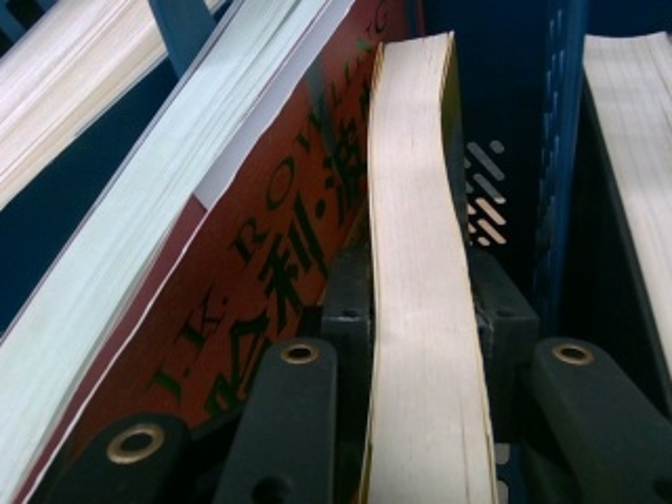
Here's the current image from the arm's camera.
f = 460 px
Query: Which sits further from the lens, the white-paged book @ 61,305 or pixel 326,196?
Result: Pixel 326,196.
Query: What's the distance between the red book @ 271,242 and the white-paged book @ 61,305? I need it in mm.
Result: 39 mm.
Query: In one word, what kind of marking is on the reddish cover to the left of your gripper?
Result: Lettering
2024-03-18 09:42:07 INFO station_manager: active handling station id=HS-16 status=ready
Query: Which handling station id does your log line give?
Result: The log line gives the handling station id as HS-16.
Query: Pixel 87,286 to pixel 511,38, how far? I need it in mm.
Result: 164 mm.
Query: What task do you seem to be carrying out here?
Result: Gripping a book
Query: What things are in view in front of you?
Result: There are several books, blue plastic holders or dividers with slots, and black gripper fingers.
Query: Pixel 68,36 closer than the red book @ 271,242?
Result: No.
